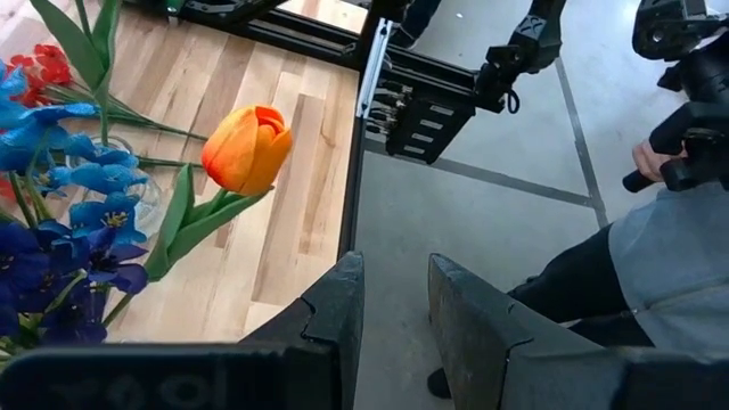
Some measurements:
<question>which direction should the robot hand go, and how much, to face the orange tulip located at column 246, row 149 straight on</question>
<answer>The move is 62 mm to the left and 25 mm up.</answer>
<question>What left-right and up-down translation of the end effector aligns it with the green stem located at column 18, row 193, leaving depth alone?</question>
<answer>I'd say 175 mm to the left and 3 mm up.</answer>
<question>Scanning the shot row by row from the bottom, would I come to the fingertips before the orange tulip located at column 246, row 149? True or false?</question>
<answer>True.</answer>
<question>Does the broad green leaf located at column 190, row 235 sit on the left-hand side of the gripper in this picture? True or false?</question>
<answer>true</answer>
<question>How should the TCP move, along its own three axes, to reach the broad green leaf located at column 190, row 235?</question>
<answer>In the end effector's own frame, reaching the broad green leaf located at column 190, row 235 takes a move of 104 mm to the left, 25 mm down and 81 mm forward.</answer>
